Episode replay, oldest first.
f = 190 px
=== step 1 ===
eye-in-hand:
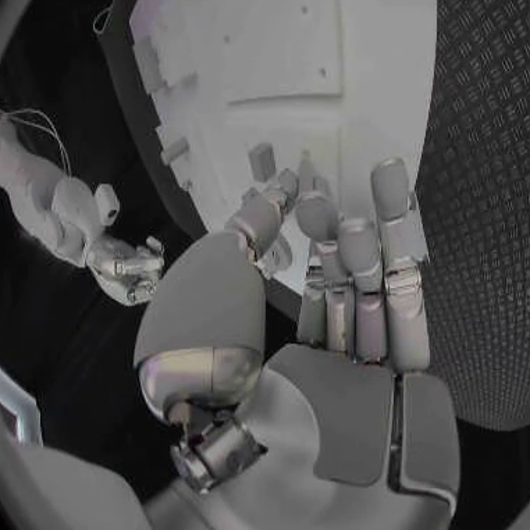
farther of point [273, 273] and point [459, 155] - point [273, 273]
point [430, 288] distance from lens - 12.2 centimeters
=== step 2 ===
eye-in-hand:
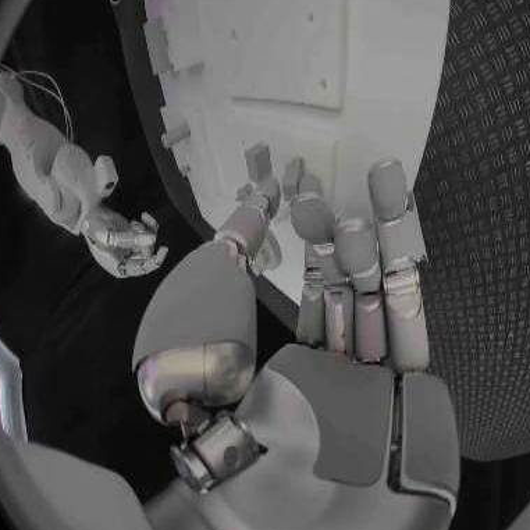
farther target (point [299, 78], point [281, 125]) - point [281, 125]
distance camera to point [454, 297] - 9.3 centimeters
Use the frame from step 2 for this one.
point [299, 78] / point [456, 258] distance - 13.6 centimeters
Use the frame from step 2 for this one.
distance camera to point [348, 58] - 6.8 centimeters
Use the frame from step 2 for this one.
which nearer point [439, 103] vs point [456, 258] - point [439, 103]
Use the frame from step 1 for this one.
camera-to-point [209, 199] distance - 29.9 centimeters
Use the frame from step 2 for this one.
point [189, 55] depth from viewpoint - 13.3 centimeters
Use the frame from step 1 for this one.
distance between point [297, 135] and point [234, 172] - 10.9 centimeters
